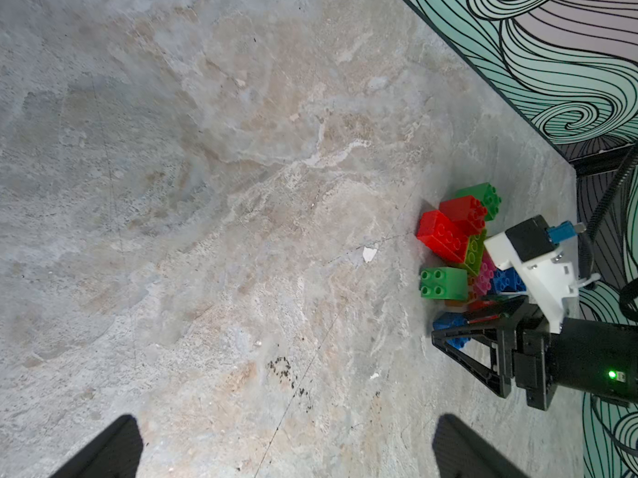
TCP lateral offset to the lego at pixel (x=453, y=248): 19cm right
